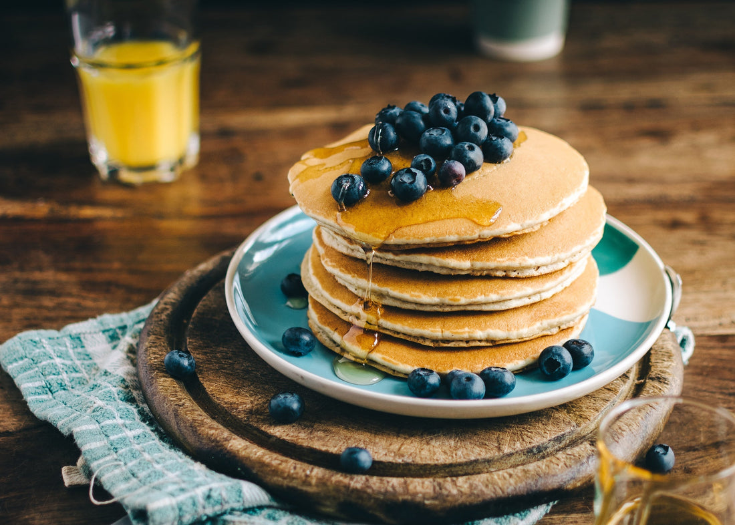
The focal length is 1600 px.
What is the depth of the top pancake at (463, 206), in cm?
66.9
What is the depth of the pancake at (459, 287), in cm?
66.7
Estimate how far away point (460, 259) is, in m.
0.668
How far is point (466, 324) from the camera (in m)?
0.671
